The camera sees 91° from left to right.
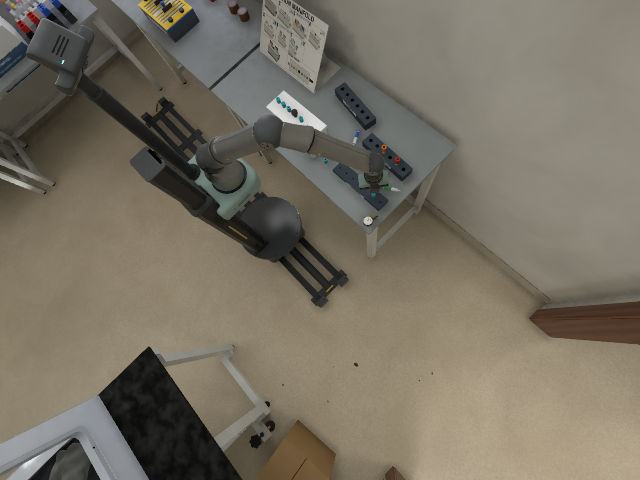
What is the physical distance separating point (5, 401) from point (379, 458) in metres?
2.628

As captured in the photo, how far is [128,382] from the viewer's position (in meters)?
1.324

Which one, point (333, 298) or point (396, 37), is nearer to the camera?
point (396, 37)

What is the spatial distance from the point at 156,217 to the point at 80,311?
0.877 m

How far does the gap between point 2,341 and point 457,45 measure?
11.297 feet

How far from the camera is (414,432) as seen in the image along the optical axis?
1.811m

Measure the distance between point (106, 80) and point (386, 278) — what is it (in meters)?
3.069

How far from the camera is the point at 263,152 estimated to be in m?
2.240

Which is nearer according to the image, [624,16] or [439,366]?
[624,16]

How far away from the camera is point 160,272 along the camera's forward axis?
7.595 ft

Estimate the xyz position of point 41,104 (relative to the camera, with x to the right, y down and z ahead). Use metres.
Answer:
(-2.461, -1.197, 2.776)

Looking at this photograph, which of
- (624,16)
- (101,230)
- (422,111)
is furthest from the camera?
(101,230)

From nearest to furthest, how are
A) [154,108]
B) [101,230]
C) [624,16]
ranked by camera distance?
1. [624,16]
2. [101,230]
3. [154,108]

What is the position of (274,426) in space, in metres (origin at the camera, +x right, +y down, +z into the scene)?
(-0.278, 1.140, 1.919)

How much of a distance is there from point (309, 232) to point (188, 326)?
1.063m

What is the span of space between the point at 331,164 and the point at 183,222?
57.73 inches

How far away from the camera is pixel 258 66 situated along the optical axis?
1.644 m

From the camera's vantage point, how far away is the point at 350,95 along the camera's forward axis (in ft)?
4.793

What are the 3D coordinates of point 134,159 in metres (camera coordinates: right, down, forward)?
(-0.617, -0.268, 1.045)

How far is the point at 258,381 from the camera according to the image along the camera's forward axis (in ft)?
6.608

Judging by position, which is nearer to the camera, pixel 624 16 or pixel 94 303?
pixel 624 16

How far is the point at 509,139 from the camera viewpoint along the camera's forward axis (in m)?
1.146

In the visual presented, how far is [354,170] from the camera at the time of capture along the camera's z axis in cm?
141.1
